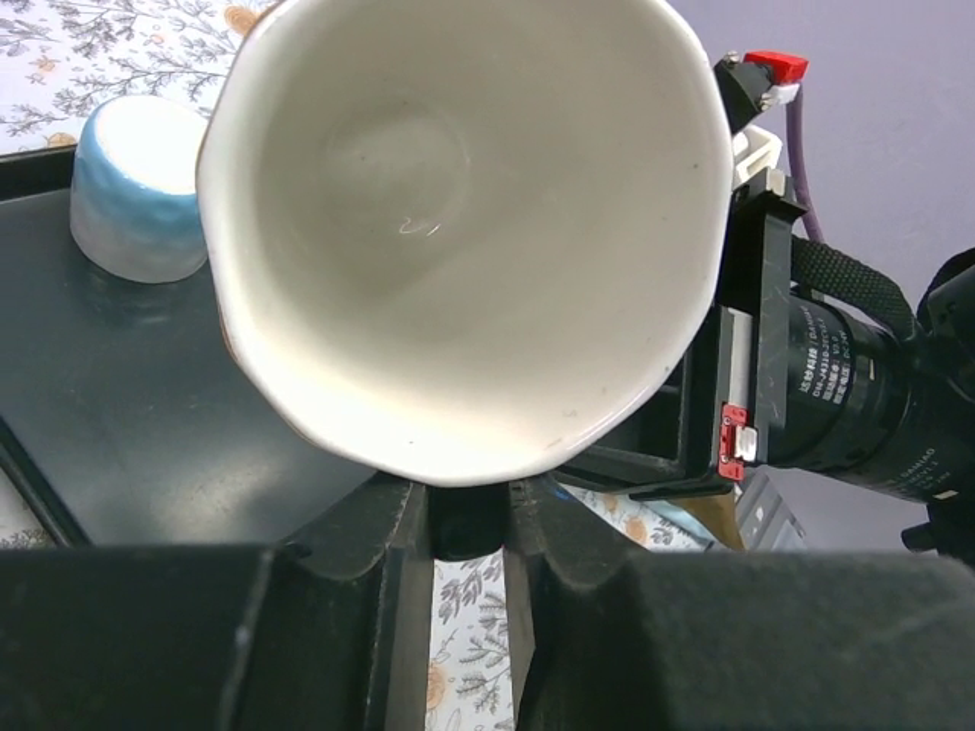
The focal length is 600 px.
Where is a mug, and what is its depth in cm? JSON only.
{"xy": [465, 197], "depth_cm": 13.0}
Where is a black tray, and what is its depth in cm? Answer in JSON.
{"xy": [140, 440], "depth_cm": 35.8}
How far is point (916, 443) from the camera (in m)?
0.192
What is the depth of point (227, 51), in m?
0.527
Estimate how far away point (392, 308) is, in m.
0.122
